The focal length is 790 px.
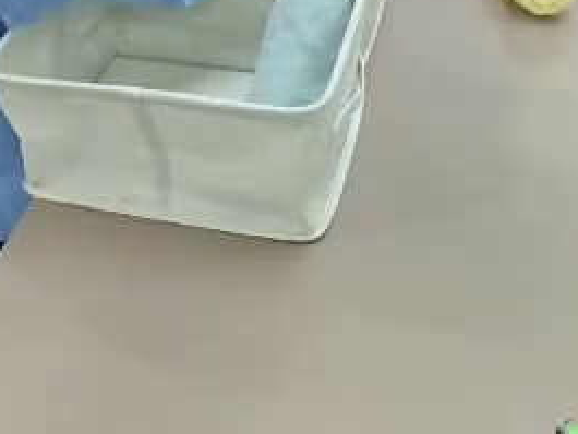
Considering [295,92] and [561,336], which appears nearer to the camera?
[561,336]

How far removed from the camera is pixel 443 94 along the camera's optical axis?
779 mm

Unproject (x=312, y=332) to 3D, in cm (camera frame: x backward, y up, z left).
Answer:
(-59.1, -8.7, -1.8)

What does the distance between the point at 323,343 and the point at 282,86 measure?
0.698ft

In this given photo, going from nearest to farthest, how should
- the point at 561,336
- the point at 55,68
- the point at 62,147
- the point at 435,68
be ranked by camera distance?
1. the point at 561,336
2. the point at 62,147
3. the point at 55,68
4. the point at 435,68

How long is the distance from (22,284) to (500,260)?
39.3cm

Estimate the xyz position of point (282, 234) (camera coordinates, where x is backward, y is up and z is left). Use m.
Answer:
(-0.645, -0.014, 0.005)

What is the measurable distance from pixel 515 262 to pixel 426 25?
0.342 meters

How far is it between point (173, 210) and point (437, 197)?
0.229 metres

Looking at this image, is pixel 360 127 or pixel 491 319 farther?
pixel 360 127

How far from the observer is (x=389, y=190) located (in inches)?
27.22

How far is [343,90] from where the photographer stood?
0.595 metres

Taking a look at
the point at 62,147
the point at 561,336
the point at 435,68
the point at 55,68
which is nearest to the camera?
the point at 561,336

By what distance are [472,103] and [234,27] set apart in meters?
0.248

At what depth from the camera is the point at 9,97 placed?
59.8 centimetres

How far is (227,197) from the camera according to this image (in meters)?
0.627

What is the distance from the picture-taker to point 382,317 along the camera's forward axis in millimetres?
602

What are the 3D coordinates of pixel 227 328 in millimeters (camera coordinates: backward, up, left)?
(-595, -84, 46)

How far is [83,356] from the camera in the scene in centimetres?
57.5

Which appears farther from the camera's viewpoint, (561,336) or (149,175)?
(149,175)

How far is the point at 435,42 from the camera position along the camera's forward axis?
841 mm

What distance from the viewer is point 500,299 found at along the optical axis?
2.012ft

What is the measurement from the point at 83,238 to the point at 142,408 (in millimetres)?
172
